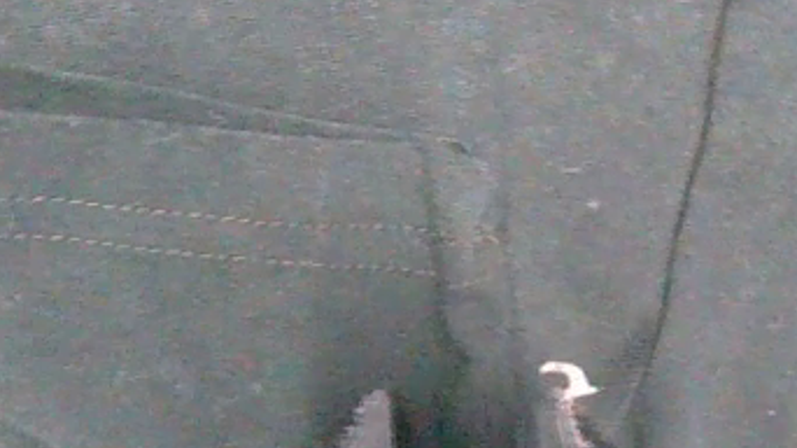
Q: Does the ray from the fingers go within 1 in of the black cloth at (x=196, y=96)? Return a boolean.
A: false
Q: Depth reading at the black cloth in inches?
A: approx. 6 in
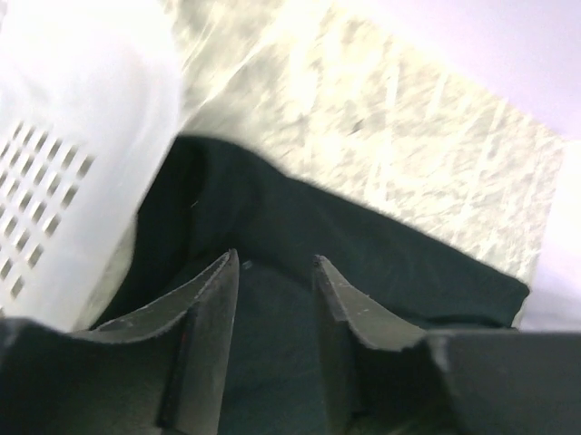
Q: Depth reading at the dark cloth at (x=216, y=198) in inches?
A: approx. 9 in
